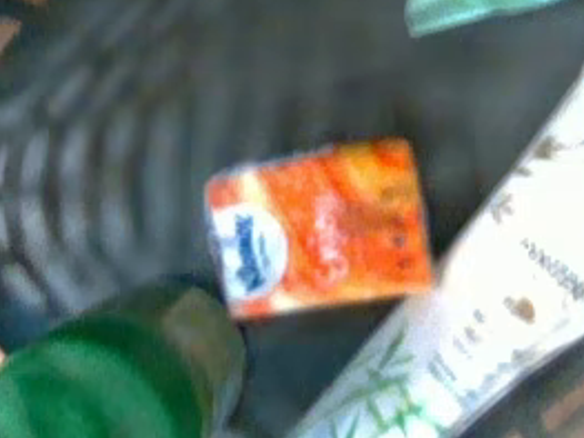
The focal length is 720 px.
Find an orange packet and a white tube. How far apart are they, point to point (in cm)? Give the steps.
Orange packet: at (316, 227), depth ≈ 25.3 cm
White tube: at (514, 305), depth ≈ 23.5 cm
Offset across the image ≈ 7.0 cm
Depth offset = 25.3 − 23.5 = 1.8 cm
Distance = √(offset across the image² + depth offset²) = √(7.0² + 1.8²) = 7.2 cm
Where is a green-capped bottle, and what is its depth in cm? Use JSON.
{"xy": [87, 416], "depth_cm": 21.2}
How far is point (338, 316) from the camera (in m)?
0.282
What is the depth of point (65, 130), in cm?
28.3
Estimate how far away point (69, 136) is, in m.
0.283
